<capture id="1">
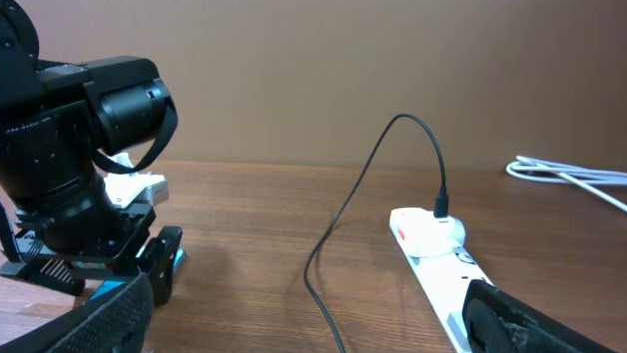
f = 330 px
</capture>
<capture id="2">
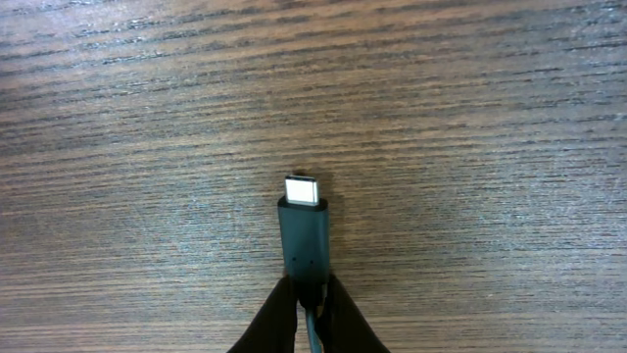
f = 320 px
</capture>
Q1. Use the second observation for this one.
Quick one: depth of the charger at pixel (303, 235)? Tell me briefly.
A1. Looks like 8.1 centimetres.

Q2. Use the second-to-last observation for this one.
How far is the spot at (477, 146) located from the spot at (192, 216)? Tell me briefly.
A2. About 52.1 centimetres, straight-line.

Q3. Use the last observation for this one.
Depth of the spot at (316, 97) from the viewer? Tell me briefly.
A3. 6.9 centimetres from the camera.

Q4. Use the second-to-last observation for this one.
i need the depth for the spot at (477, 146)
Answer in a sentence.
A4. That's 61.4 centimetres.

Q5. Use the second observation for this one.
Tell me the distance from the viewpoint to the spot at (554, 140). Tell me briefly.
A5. Around 7.0 centimetres.

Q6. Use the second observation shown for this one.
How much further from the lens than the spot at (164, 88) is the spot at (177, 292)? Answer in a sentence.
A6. I'd say 3.1 centimetres.

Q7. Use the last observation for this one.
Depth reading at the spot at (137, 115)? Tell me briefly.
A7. Depth: 7.4 centimetres.

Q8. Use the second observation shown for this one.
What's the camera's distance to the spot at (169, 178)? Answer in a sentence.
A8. The depth is 8.1 centimetres.

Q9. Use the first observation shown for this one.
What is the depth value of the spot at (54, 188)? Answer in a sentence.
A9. It's about 22.1 centimetres away.

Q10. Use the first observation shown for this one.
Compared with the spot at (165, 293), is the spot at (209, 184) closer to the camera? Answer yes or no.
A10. no

